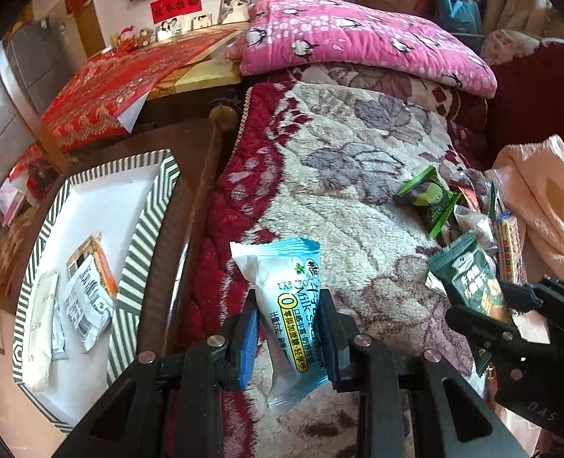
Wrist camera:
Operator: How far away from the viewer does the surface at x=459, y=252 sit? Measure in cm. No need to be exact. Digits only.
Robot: 12
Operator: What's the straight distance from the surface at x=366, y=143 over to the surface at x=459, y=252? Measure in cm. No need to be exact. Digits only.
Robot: 23
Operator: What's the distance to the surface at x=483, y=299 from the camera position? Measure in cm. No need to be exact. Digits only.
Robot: 11
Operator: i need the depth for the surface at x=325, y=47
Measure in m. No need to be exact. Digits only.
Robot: 0.31
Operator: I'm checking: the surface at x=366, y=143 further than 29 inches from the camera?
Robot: No
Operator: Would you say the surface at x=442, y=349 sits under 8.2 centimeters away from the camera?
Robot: No
